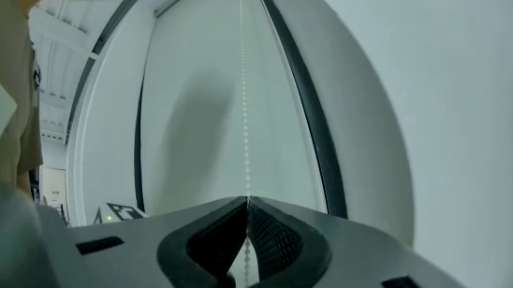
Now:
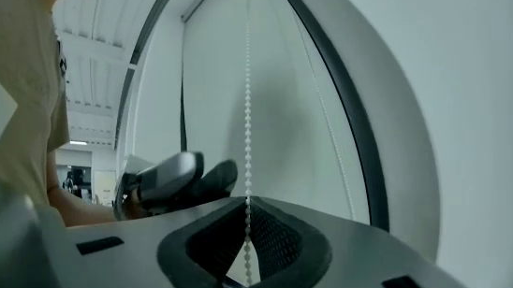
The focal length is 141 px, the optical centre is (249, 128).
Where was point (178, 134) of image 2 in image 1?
[133, 134]
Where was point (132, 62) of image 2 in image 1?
[94, 51]
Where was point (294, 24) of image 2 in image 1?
[270, 36]
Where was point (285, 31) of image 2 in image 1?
[259, 41]
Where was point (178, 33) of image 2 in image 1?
[148, 27]
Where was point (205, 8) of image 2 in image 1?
[181, 5]
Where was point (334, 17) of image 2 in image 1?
[313, 35]
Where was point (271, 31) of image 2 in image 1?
[245, 39]
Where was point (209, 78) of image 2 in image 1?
[172, 79]
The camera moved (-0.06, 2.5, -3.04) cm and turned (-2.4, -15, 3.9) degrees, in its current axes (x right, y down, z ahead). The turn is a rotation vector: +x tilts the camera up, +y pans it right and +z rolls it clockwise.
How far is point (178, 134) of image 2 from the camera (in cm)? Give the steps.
Match in image 1: (133, 134)
Lens distortion: too large to triangulate
Estimated depth ≈ 73.6 cm
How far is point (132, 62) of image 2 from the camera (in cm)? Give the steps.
Match in image 1: (94, 51)
Lens distortion: too large to triangulate
Estimated depth ≈ 140.2 cm
